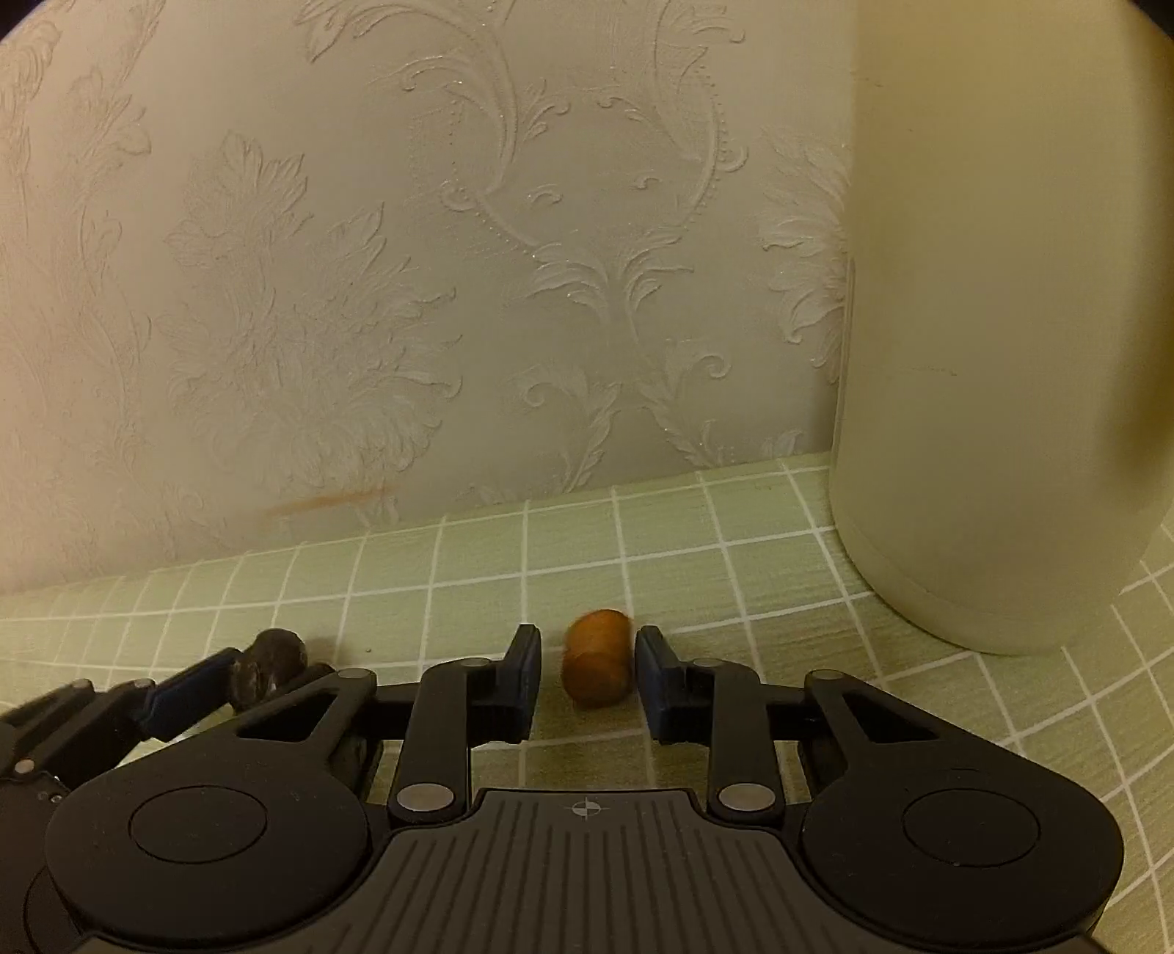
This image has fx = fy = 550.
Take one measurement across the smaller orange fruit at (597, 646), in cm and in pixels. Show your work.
True size ≈ 2.8 cm
Opposite edges: (597, 610), (597, 708)
Size in the image = 708 - 610 = 98 px
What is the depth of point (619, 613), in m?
0.159
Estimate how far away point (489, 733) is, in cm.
9.0
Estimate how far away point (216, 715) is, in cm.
16.4
